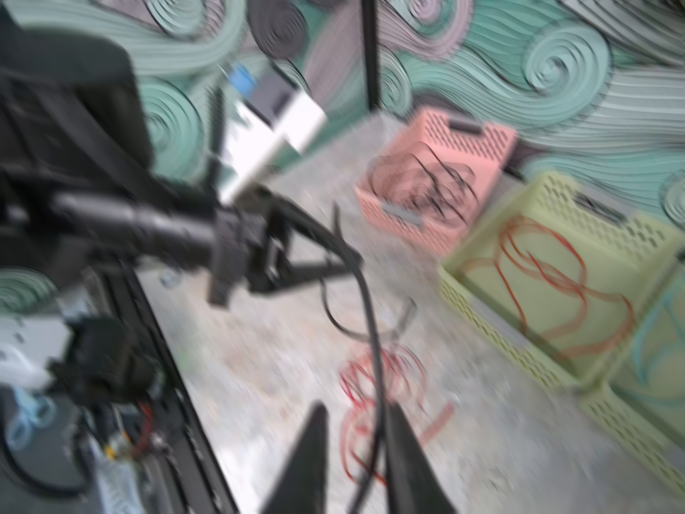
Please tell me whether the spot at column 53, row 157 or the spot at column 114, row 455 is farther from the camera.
spot at column 114, row 455
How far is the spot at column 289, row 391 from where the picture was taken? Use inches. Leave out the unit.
16.9
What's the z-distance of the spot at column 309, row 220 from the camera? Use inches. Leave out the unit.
8.9
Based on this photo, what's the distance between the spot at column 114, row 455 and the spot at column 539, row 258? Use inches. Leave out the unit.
27.1
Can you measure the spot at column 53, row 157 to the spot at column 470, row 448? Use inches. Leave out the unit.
18.1
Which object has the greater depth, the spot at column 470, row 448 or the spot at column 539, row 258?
spot at column 539, row 258
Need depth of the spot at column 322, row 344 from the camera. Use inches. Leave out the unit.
18.1
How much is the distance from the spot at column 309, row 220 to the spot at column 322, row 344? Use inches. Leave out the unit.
11.1
